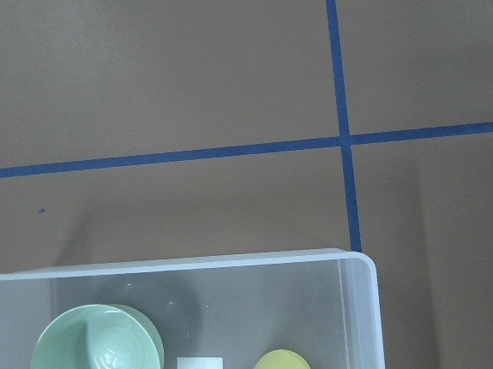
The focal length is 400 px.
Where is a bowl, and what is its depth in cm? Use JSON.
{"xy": [94, 344], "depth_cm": 40.0}
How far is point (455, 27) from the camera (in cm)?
39.7
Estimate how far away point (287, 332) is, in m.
0.386
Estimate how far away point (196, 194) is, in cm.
40.5
